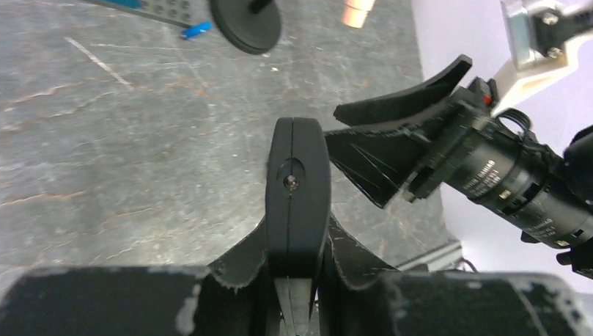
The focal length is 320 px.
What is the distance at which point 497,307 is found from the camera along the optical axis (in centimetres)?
3.1

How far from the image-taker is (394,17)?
0.76 metres

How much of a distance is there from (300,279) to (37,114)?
1.055 ft

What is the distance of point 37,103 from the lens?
28.6cm

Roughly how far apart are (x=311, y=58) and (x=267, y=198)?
1.653ft

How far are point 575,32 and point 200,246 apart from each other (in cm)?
36.7

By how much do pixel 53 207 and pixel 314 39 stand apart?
0.45 meters

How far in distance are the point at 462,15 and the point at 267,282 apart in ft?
3.08

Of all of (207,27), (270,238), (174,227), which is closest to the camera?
(270,238)

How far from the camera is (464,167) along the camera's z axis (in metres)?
0.22

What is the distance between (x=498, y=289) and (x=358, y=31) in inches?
27.01

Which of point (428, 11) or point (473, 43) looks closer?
point (473, 43)

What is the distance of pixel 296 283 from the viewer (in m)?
0.08

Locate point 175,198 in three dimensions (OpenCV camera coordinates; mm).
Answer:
(-135, 34, 355)

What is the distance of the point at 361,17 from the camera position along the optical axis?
35.2 cm

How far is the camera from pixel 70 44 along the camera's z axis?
0.31m

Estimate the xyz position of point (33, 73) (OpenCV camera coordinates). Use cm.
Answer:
(-23.6, -8.5, 28.8)

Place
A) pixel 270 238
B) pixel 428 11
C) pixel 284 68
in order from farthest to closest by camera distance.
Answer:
pixel 428 11 → pixel 284 68 → pixel 270 238

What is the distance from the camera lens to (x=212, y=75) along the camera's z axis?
40.7 cm

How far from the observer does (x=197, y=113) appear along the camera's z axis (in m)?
0.39

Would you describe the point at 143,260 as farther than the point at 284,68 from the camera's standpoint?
No

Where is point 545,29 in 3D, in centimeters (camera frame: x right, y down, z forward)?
(13.8, -7.6, 16.9)
